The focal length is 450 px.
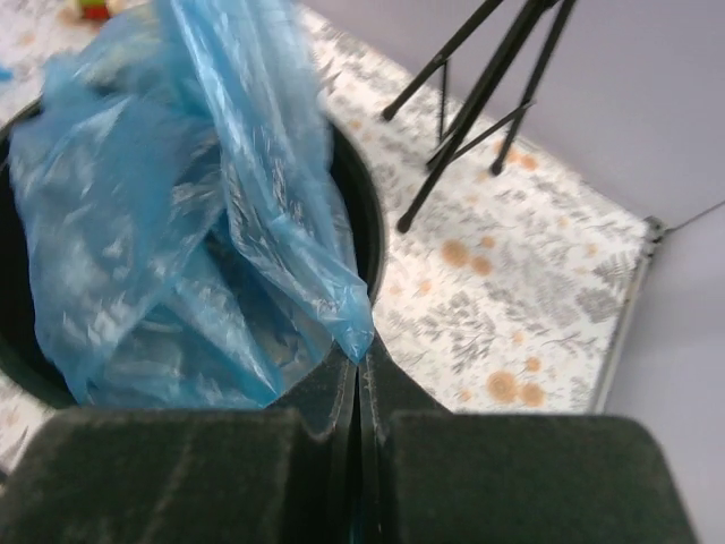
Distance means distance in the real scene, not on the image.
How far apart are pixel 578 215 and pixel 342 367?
663mm

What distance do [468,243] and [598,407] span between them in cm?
27.2

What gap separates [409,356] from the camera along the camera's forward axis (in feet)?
1.77

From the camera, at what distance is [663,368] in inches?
21.60

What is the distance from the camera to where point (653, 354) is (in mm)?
579

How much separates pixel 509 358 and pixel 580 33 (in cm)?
41.5

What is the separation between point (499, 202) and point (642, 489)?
65.2 cm

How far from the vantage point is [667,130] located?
58.7 centimetres

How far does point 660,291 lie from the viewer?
636 mm

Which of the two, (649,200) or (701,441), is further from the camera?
(649,200)

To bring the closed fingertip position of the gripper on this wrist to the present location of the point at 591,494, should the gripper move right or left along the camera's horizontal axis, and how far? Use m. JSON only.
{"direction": "right", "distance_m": 0.017}

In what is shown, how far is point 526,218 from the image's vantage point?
0.65 meters

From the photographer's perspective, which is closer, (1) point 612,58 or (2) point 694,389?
(2) point 694,389

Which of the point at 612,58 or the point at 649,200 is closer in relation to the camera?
the point at 612,58

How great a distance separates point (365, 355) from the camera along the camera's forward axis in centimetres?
11.4

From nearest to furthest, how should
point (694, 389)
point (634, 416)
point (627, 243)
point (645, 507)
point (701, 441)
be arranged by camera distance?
point (645, 507)
point (701, 441)
point (694, 389)
point (634, 416)
point (627, 243)

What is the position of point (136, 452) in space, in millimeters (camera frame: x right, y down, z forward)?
(-17, 13, 32)

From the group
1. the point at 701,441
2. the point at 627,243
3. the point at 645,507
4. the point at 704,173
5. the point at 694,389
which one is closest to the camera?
the point at 645,507

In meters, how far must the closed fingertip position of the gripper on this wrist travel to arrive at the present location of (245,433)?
0.12

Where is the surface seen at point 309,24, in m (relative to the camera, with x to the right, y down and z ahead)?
(-0.082, -0.392, 0.685)

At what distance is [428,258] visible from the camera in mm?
590

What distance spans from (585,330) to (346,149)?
46.5 cm

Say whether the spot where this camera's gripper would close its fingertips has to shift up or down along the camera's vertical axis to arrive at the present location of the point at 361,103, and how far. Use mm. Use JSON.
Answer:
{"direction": "up", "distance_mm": 274}

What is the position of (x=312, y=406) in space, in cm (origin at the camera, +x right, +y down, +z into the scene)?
(-0.9, 2.4, 8.1)

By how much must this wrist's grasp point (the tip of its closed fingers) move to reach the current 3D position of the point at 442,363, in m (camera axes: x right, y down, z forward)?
(0.099, 0.086, 0.396)

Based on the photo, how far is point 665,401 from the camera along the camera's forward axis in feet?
1.69
